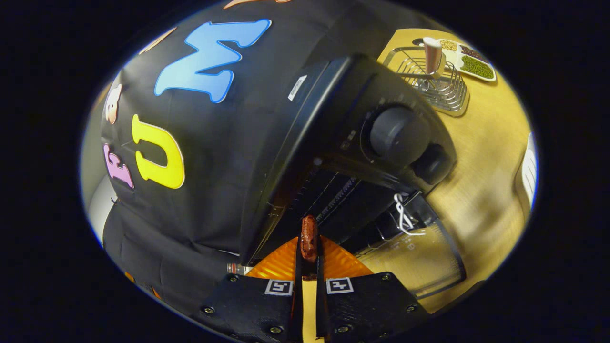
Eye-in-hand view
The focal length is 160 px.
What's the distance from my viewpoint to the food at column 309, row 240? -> 3.9in
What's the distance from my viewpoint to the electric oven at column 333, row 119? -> 2.6in
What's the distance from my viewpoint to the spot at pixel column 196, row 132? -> 14.5in
